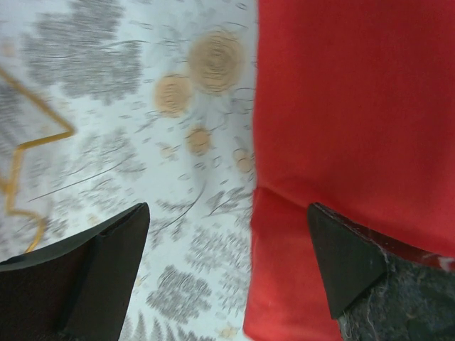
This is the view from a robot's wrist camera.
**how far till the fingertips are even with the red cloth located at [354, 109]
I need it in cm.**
4.4

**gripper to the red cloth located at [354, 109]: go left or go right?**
right

